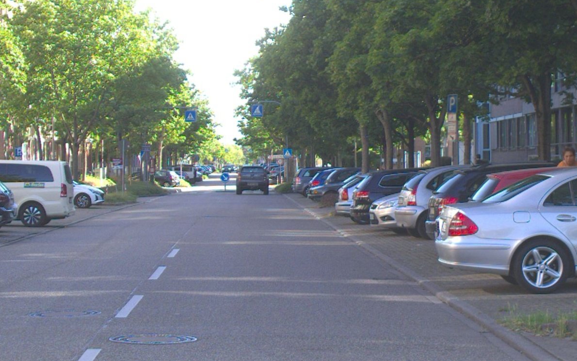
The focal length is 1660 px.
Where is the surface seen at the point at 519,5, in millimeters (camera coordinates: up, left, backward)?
(3644, -4831, -34783)

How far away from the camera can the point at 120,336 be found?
1506 centimetres

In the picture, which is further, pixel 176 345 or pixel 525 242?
pixel 525 242

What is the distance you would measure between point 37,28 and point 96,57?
3646 millimetres

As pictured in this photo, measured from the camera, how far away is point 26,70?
68930 millimetres

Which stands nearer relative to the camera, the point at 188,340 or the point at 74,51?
the point at 188,340

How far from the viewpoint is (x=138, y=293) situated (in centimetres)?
2029

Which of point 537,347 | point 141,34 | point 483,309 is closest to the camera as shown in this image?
point 537,347

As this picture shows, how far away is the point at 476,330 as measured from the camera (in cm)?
1605

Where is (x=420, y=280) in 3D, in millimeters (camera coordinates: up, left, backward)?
(-1382, -1823, -23055)

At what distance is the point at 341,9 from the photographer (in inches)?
2043

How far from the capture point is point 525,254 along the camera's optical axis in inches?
761

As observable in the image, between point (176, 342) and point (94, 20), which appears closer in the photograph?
point (176, 342)

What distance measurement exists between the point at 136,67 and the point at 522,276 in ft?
180

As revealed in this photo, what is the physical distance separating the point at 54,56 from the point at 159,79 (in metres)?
5.59

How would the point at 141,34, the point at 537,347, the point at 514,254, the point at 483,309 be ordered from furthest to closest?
the point at 141,34, the point at 514,254, the point at 483,309, the point at 537,347

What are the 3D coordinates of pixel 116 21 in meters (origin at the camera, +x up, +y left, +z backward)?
(7.36, 8.03, -77.24)

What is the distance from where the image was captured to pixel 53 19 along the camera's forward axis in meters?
76.9

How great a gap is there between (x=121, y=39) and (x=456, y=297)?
55967mm

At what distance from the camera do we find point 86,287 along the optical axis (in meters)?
21.5

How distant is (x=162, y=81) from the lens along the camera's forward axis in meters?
74.4

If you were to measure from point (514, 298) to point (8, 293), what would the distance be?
630 cm

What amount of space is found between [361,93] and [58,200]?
33.4 ft
